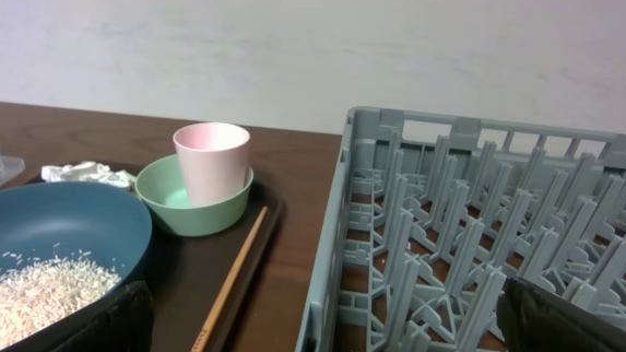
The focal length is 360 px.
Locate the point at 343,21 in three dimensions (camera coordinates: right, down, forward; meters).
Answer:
(0.046, -0.228, 0.525)

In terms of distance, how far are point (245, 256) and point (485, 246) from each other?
24.7 cm

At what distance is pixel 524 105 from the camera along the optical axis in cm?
54.1

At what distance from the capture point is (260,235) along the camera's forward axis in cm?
36.4

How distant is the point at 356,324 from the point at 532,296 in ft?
0.693

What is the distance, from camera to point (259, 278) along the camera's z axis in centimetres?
32.1

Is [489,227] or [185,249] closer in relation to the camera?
[185,249]

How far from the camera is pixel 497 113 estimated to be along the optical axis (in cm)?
55.4

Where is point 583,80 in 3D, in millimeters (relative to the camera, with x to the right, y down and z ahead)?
(400, -141, 512)

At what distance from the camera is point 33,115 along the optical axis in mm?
622

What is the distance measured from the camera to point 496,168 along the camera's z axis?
42.5cm

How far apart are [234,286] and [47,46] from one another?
1.906 ft

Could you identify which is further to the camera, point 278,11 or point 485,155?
point 278,11

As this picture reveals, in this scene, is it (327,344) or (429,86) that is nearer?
(327,344)

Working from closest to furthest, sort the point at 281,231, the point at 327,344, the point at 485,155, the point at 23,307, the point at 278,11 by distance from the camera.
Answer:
the point at 327,344 → the point at 23,307 → the point at 281,231 → the point at 485,155 → the point at 278,11

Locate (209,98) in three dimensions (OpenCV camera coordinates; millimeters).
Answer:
(-178, -132, 613)

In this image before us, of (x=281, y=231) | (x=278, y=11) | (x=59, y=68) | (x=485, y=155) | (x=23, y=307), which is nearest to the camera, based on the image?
(x=23, y=307)

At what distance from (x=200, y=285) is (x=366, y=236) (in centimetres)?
16.4

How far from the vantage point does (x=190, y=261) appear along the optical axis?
331mm

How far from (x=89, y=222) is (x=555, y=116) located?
2.113 feet

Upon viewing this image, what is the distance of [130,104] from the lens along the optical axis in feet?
2.096

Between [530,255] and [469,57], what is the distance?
33.8cm

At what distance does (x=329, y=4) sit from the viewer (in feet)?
1.697
